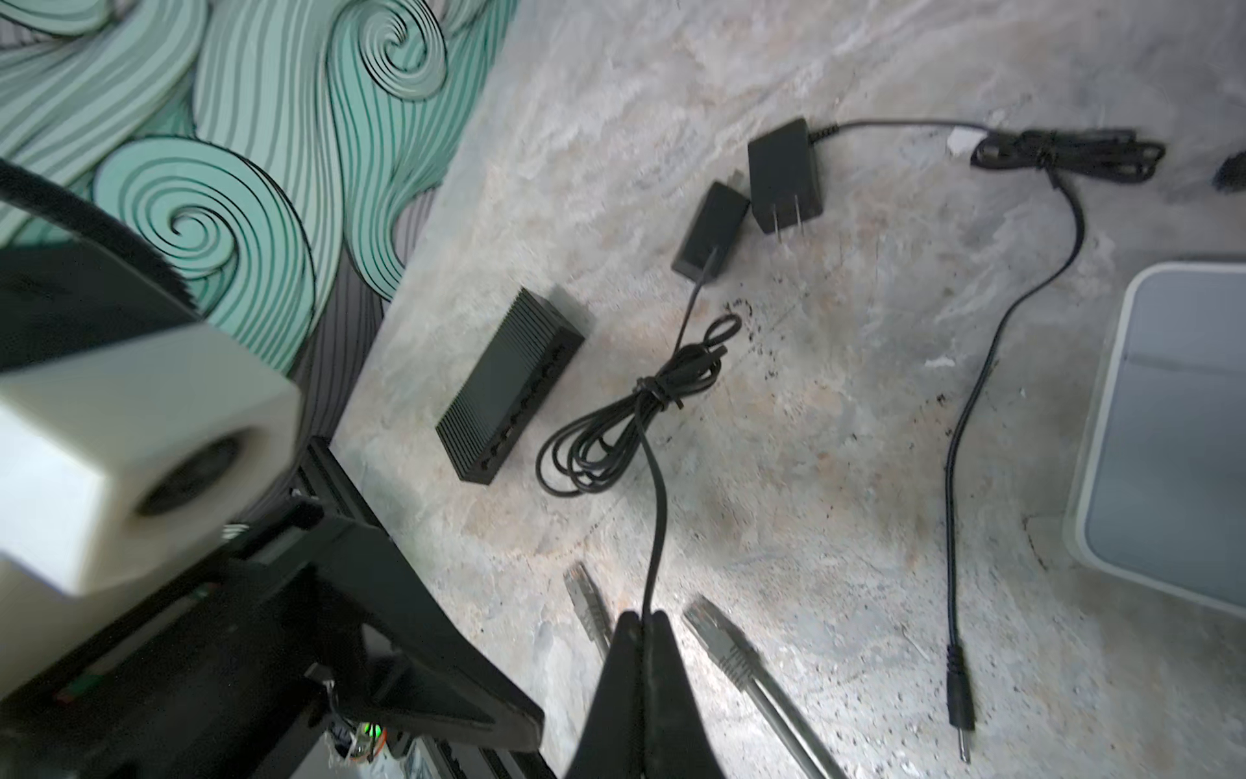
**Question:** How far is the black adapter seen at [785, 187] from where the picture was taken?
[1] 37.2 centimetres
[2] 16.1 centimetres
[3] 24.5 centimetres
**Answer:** 3

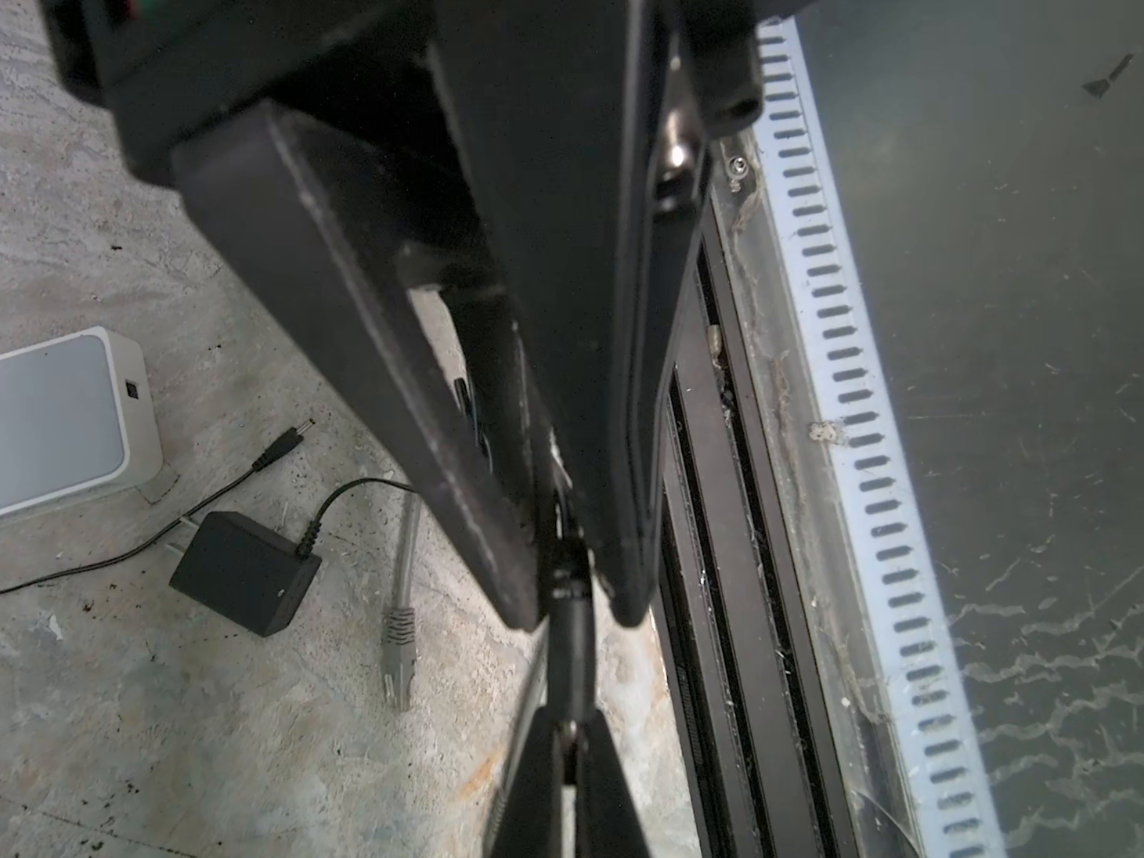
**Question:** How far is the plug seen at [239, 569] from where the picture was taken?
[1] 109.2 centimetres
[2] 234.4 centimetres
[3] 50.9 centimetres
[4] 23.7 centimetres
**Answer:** 4

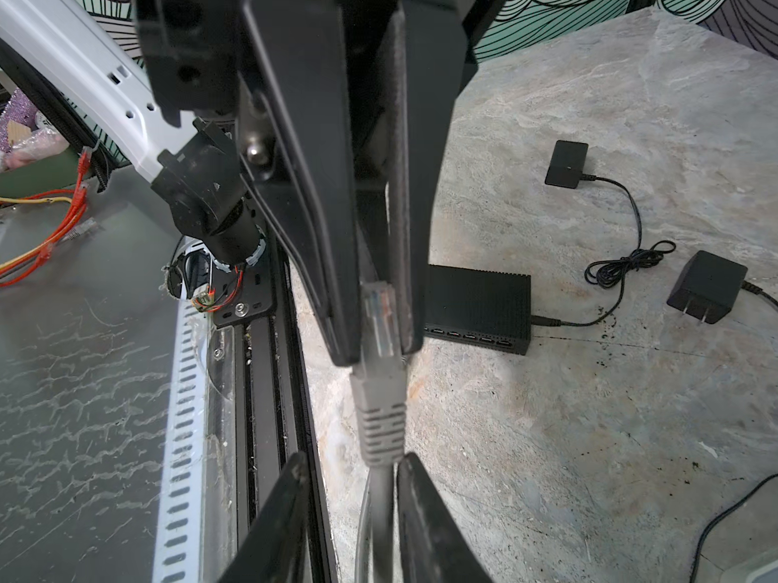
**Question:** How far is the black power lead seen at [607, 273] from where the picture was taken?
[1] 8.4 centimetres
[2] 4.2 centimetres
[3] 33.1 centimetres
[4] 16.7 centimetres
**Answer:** 3

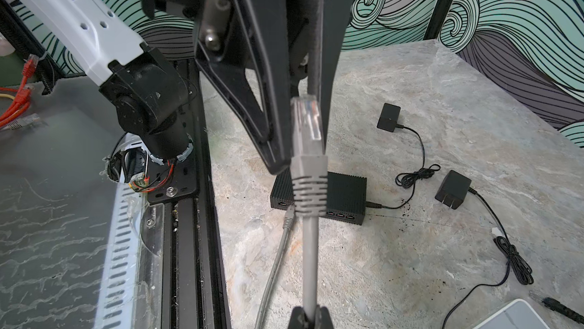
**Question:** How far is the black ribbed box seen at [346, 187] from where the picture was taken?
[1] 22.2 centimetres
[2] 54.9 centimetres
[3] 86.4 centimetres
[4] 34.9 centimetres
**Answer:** 4

